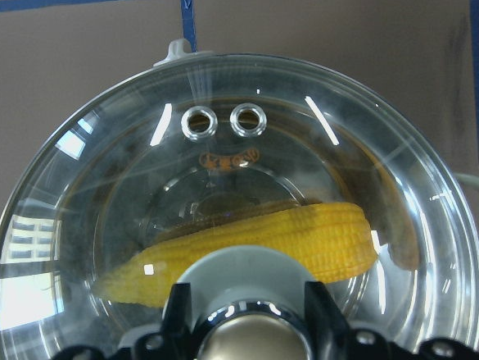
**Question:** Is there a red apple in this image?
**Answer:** nope

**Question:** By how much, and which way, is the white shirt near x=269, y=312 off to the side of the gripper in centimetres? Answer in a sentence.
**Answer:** There isn't a white shirt in this view.

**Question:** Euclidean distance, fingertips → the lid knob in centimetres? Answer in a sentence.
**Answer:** The lid knob is located 3.3 cm from the end effector's fingertips.

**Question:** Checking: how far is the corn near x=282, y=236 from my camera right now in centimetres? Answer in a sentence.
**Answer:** From the viewpoint of this photo, the corn near x=282, y=236 is 23.0 cm away.

